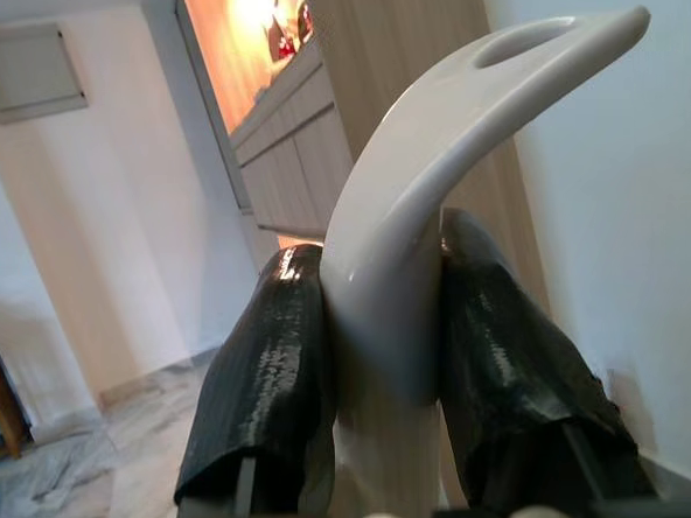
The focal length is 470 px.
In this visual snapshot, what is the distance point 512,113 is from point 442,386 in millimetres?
41

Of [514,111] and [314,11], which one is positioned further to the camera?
[314,11]

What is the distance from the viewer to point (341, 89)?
3.229 ft

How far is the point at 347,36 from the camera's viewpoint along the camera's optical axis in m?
0.967

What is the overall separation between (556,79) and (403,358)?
4.4cm

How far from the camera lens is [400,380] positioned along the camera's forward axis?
7.6 centimetres

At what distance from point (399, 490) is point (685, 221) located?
987mm

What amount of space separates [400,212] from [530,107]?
21 mm

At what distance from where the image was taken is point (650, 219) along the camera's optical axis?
0.913 metres

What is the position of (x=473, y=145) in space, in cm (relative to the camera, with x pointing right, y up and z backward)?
(1.6, 1.5, -6.0)

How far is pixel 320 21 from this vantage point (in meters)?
0.944

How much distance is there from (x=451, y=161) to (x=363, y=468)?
0.058 meters

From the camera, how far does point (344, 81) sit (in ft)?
3.222

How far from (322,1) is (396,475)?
1.014m

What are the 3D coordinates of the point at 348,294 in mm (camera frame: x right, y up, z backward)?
(0, -5, -70)

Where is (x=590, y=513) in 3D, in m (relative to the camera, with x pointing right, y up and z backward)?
(0.033, -0.034, -0.064)

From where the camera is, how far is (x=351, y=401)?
0.260 feet

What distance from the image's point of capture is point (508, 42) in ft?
0.234

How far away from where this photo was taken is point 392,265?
66mm
